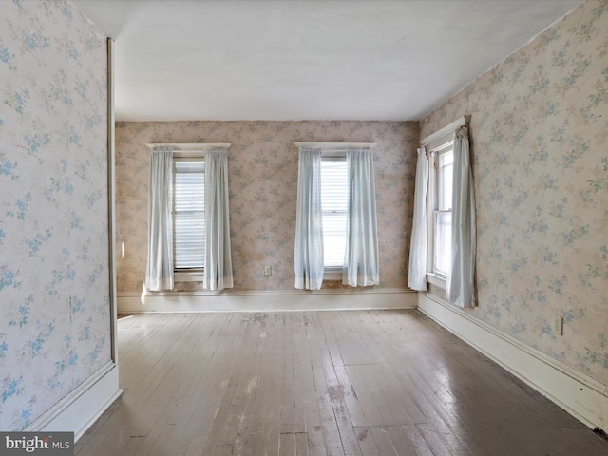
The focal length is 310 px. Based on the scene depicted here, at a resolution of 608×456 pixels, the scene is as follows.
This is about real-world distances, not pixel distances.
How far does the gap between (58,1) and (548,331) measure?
3669 millimetres

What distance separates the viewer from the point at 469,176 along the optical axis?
2990mm

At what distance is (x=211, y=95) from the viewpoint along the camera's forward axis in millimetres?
3271

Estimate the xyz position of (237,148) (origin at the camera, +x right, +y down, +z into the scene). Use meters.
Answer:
(-0.89, -1.06, 4.19)

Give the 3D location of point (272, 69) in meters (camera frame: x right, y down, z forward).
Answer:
(-0.27, -1.35, 2.69)

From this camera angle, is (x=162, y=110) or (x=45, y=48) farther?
(x=162, y=110)

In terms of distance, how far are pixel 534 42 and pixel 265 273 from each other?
352 centimetres

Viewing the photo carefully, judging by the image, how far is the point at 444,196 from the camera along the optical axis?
3.82 metres

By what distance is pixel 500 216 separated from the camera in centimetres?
266

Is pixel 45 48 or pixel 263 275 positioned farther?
pixel 263 275

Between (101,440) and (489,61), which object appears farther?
(489,61)

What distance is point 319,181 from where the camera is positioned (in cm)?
412

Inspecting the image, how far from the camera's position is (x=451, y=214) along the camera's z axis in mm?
3336

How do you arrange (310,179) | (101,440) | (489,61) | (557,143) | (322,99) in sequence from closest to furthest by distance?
(101,440), (557,143), (489,61), (322,99), (310,179)

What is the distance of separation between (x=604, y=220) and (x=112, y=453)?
2998 mm

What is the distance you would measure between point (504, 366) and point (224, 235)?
3239 millimetres

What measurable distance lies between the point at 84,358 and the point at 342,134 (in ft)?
11.9

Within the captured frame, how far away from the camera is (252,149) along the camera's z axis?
4191mm

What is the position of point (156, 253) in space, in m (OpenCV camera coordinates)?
(-1.89, 0.32, 4.03)

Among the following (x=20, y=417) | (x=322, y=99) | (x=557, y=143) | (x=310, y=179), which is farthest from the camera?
(x=310, y=179)

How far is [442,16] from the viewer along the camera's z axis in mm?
2000

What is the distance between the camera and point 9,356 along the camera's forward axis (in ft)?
4.56

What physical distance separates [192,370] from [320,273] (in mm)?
1986
